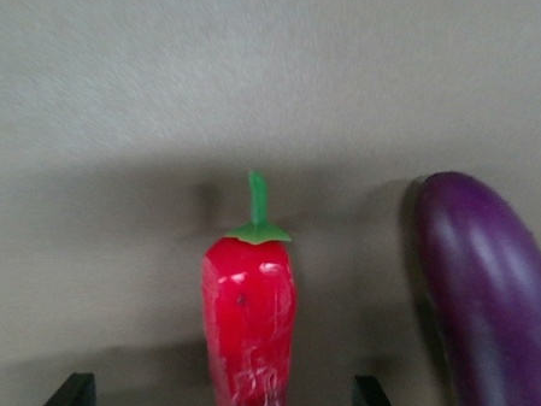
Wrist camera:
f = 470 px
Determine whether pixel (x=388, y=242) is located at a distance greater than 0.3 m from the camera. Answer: No
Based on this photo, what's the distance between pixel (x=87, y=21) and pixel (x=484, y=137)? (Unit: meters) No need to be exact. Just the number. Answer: 0.14
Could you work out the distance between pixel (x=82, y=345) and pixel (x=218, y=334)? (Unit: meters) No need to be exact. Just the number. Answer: 0.06
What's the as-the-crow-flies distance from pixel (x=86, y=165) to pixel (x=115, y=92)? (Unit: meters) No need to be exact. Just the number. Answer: 0.03
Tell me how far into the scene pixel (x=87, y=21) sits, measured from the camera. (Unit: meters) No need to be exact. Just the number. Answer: 0.15
